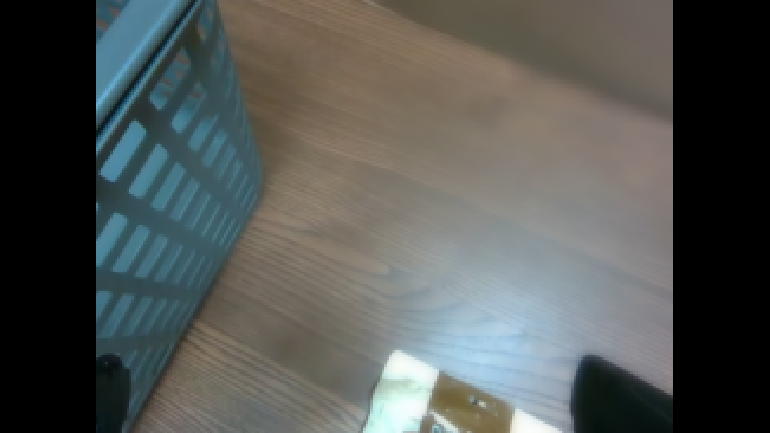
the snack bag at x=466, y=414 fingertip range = 12 inches
